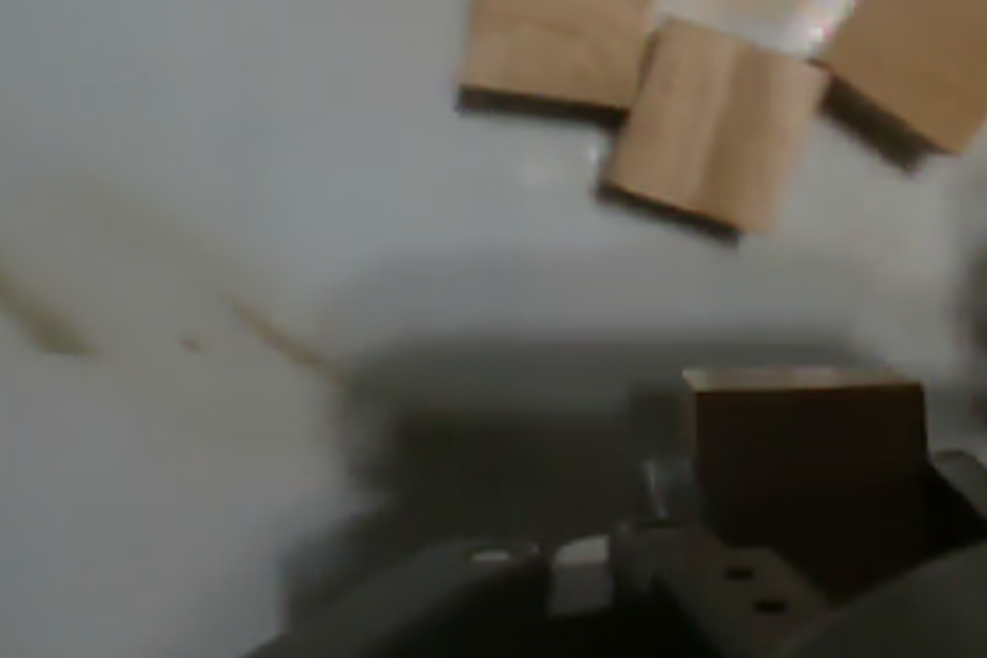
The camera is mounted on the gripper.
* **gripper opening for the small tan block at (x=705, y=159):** 3 centimetres
